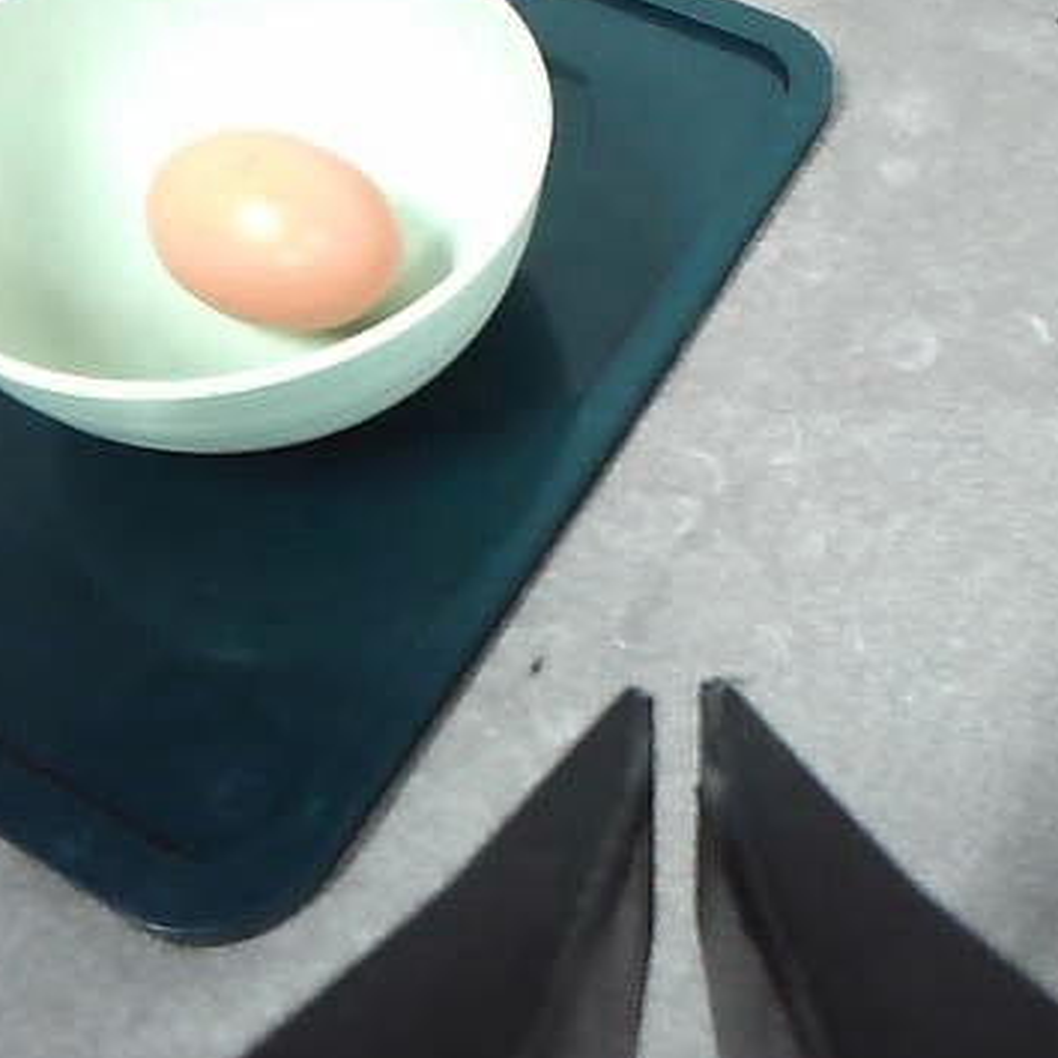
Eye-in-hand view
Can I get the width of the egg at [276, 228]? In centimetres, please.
5.2 cm
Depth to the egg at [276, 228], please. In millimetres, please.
274 mm
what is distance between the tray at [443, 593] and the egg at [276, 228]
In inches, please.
3.2 in
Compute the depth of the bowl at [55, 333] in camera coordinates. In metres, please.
0.276 m
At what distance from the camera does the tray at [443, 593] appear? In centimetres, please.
27.9 cm
